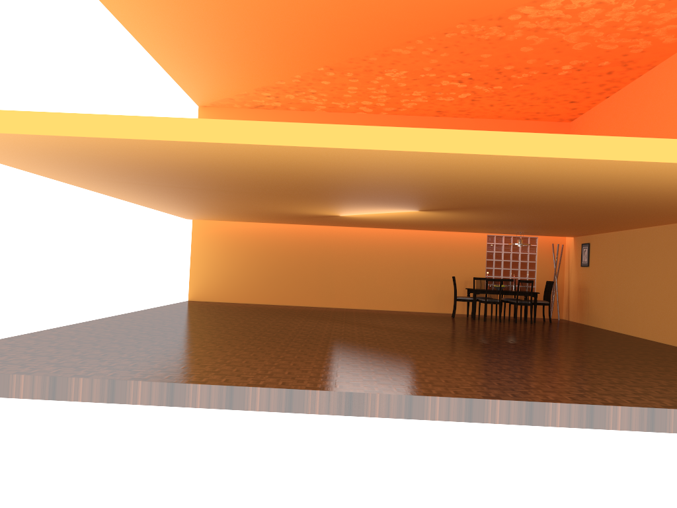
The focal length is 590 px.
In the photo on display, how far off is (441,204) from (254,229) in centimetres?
609

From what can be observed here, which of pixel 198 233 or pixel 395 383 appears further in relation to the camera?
pixel 198 233

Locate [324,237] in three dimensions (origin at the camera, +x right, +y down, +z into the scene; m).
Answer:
(-0.29, -0.36, 12.55)

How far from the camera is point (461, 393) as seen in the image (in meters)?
4.26

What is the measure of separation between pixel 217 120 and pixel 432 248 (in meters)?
8.86

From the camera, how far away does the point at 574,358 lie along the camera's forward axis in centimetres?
642

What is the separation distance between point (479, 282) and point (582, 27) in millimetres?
5942

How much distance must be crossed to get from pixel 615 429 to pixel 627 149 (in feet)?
6.43

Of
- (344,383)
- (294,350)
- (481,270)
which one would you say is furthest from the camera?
(481,270)

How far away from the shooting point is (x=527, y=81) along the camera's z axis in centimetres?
1003

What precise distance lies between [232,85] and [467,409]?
28.4 feet

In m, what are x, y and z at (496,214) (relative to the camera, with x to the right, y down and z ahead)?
(2.22, -0.55, 8.23)

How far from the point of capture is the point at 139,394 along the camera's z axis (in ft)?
13.6

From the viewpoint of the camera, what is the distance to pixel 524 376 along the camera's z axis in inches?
200

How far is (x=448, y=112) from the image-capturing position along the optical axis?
12.2 m

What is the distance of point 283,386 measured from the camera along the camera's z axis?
4192 millimetres

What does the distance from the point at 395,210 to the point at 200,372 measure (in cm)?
440

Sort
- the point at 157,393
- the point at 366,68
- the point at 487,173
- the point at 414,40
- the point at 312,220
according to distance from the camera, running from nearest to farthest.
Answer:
the point at 157,393, the point at 487,173, the point at 414,40, the point at 366,68, the point at 312,220

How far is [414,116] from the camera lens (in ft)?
41.3

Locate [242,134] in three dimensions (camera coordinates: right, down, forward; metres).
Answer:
(-0.68, -0.85, 4.17)

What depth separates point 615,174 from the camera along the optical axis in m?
4.66

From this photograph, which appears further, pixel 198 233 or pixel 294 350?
pixel 198 233

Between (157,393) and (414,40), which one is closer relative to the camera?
(157,393)
